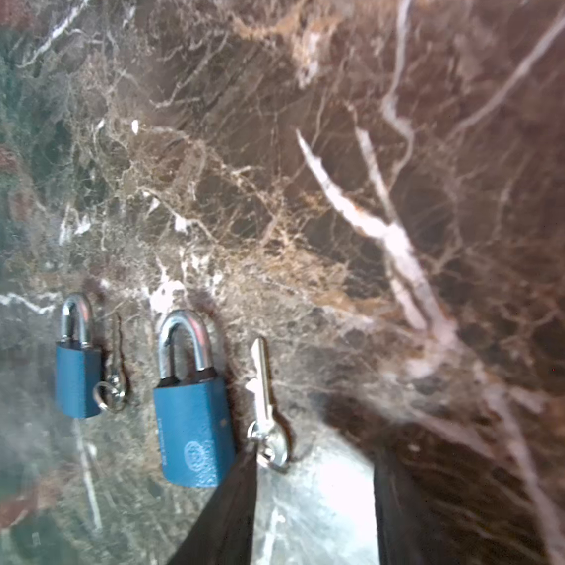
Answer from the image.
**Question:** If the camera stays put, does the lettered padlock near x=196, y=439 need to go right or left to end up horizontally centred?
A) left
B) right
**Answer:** B

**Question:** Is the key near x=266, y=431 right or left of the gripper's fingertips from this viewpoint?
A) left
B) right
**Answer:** A

